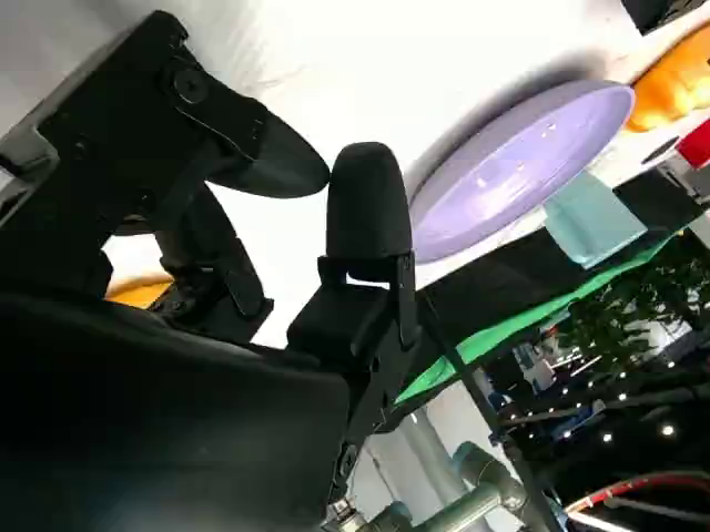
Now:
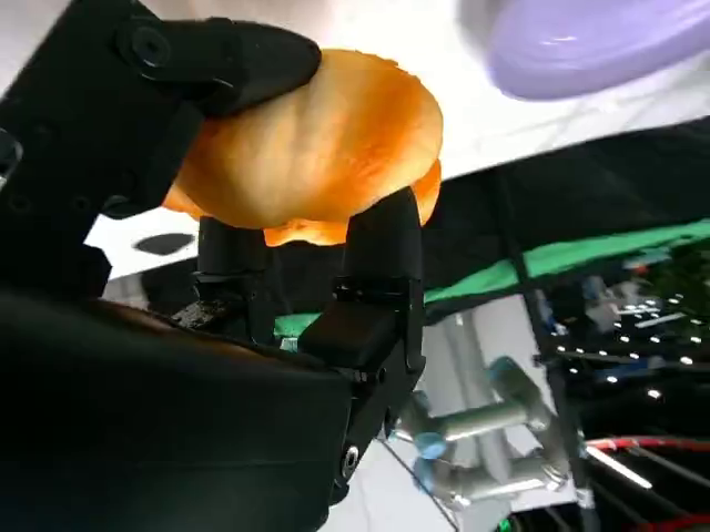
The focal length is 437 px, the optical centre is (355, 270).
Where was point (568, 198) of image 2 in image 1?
[477, 292]
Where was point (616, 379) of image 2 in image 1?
[570, 433]
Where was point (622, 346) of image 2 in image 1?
[565, 399]
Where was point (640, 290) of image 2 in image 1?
[561, 344]
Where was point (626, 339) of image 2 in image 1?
[566, 391]
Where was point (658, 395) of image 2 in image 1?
[612, 438]
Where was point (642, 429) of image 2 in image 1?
[611, 477]
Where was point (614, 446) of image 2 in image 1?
[590, 503]
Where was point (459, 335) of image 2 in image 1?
[419, 435]
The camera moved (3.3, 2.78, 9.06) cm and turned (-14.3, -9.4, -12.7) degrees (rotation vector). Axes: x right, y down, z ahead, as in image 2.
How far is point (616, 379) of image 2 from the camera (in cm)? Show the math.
In image 1: (570, 433)
Lens distortion: small
Corrected for the turn = (570, 433) rotated by (14.3, 9.4, 12.7) degrees = (615, 377)
Parallax in y = 377 − 379 = -2 px, too small to triangulate
Depth by eye ≈ 483.2 cm
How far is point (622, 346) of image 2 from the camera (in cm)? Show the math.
In image 1: (565, 399)
Lens distortion: small
Corrected for the turn = (565, 399) rotated by (14.3, 9.4, 12.7) degrees = (622, 345)
Parallax in y = 345 − 346 = -1 px, too small to triangulate
Depth by eye ≈ 456.4 cm
